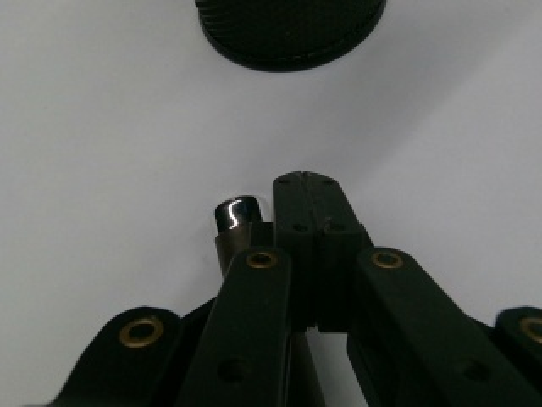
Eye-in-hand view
- what is distance of pixel (530, 68) to the camera
I need it in centimeters.
- It's about 13 cm away.
- What distance is pixel (248, 380) from the camera at in centimeters?
- Around 5 cm.
- How far is pixel (73, 66) to pixel (248, 380) in centimeters?
- Somewhere around 17 cm.
- what is distance of pixel (158, 295) to the camera
I need it in centimeters.
- I'd estimate 12 cm.
- With pixel (451, 105) as zero, what's the depth of pixel (73, 66) in centimeters?
- Just about 4 cm.
- Compute the depth of pixel (49, 334) in camera coordinates. I need it in centimeters.
- Close to 12 cm.
- What's the length of the vector from pixel (49, 334) to pixel (290, 21) in centimeters?
- 14 cm or so.
- Looking at this photo, what's the depth of pixel (290, 21) in centimeters?
- Roughly 13 cm from the viewpoint.
